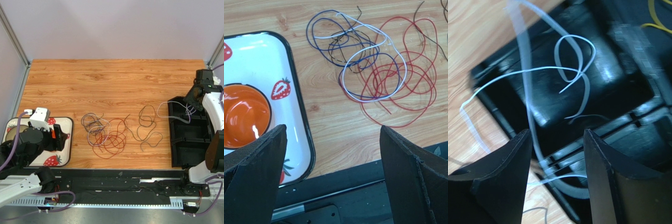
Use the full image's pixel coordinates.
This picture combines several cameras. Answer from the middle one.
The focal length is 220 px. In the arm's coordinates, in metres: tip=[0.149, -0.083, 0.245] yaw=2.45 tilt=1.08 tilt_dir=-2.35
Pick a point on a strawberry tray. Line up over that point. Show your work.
Strawberry tray: at (297, 96)
Where the gripper would land: (312, 141)
Error right in the picture ≈ -0.027 m
Error up in the picture ≈ 0.076 m
Picture right, in the arm's axes = (cos(yaw), sin(yaw)) = (cos(2.45), sin(2.45)) = (-0.770, 0.638)
Picture up, in the arm's axes = (-sin(yaw), cos(yaw)) = (-0.638, -0.770)
Move = error right × picture right + error up × picture up = -0.027 × (-0.770, 0.638) + 0.076 × (-0.638, -0.770) = (-0.028, -0.076) m
Goal = tip + move = (0.149, -0.083) + (-0.028, -0.076) = (0.121, -0.159) m
Distance to move = √((-0.028)² + (-0.076)²) = 0.081 m
Lined up before moving (within 0.02 m)? 0.081 ≥ 0.02, so no
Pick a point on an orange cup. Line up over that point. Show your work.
Orange cup: at (235, 114)
Where the gripper would land: (312, 141)
Error right in the picture ≈ -0.123 m
Error up in the picture ≈ 0.040 m
Picture right, in the arm's axes = (cos(yaw), sin(yaw)) = (cos(2.45), sin(2.45)) = (-0.770, 0.638)
Picture up, in the arm's axes = (-sin(yaw), cos(yaw)) = (-0.638, -0.770)
Move = error right × picture right + error up × picture up = -0.123 × (-0.770, 0.638) + 0.040 × (-0.638, -0.770) = (0.069, -0.109) m
Goal = tip + move = (0.149, -0.083) + (0.069, -0.109) = (0.218, -0.192) m
Distance to move = √(0.069² + (-0.109)²) = 0.129 m
Lined up before moving (within 0.02 m)? 0.129 ≥ 0.02, so no
